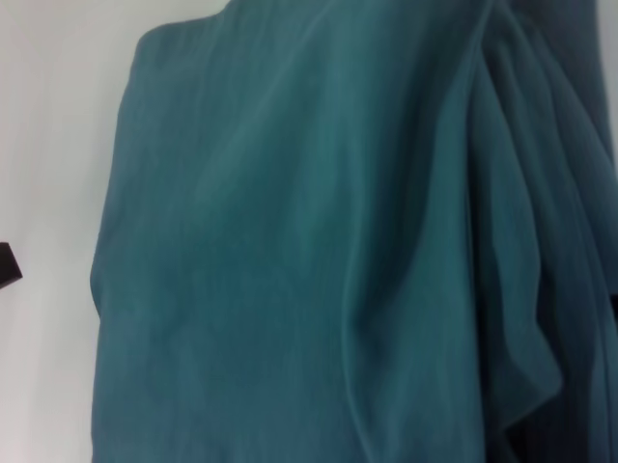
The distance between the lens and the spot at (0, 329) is 17.9 inches.
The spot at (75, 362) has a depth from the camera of 15.2 inches.
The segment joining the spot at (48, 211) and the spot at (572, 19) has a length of 14.6 inches.
